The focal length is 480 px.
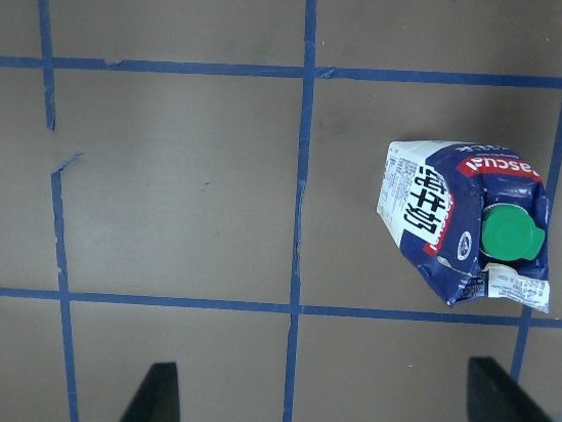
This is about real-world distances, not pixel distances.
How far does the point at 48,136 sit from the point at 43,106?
0.096ft

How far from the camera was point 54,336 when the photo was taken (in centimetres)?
51.7

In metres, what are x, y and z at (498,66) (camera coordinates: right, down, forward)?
(0.193, -0.129, 0.419)

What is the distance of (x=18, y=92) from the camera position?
0.448m

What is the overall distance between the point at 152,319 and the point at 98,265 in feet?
0.256

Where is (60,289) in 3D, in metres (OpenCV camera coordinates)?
(-0.230, 0.082, 0.501)

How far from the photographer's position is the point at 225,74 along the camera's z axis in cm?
43.3

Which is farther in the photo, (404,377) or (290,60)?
(404,377)

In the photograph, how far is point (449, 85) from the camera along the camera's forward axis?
426 mm

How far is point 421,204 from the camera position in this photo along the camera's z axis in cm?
33.8

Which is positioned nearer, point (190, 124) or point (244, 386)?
point (190, 124)

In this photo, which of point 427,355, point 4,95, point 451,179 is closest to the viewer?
point 451,179

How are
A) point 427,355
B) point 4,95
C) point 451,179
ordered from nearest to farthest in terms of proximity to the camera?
point 451,179
point 4,95
point 427,355

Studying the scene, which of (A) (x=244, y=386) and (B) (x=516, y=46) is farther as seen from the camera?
(A) (x=244, y=386)

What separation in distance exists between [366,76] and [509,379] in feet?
1.123

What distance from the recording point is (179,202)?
0.469 m

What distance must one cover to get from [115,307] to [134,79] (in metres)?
0.236

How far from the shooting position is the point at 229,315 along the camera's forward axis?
49.9 centimetres

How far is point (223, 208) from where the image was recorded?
46.8 centimetres

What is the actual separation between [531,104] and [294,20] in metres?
0.227

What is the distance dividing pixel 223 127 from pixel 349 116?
0.387 ft

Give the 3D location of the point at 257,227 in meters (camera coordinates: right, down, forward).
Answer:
(-0.023, 0.017, 0.472)

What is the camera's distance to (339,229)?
1.535 ft
